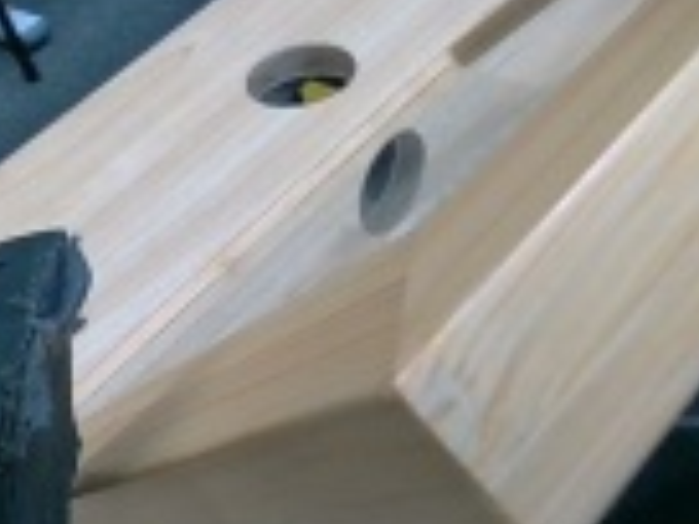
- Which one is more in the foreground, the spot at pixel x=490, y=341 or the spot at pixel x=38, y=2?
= spot at pixel x=490, y=341
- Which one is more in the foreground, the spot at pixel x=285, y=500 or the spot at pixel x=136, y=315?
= spot at pixel x=285, y=500
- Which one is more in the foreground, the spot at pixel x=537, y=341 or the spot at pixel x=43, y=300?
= spot at pixel x=537, y=341
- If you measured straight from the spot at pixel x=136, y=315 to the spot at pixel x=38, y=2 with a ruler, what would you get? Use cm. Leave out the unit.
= 181.4
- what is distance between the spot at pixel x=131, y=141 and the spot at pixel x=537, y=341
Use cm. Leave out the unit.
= 44.4
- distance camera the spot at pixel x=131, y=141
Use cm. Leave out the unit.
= 49.5
